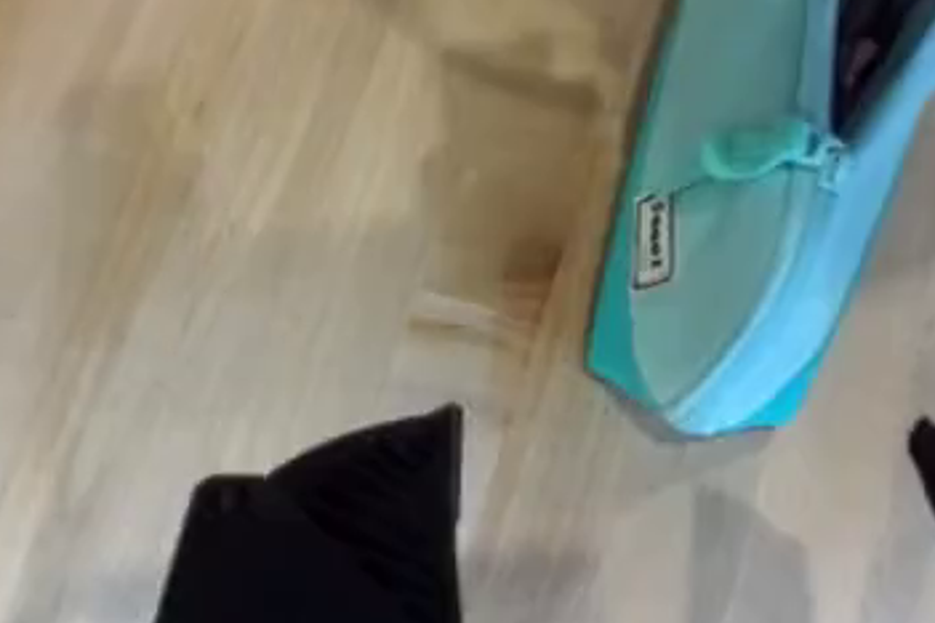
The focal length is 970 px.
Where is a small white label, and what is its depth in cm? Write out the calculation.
Position in the image: (656, 219)
Opposite edges: (655, 195), (655, 286)
Size in the image = 286 - 195 = 91 px
Real size ≈ 3.1 cm
Depth = focal length × real size / size in the image = 970 × 3.1 / 91 = 33.0 cm
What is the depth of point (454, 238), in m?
0.358
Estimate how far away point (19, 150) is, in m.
0.355
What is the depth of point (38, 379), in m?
0.336
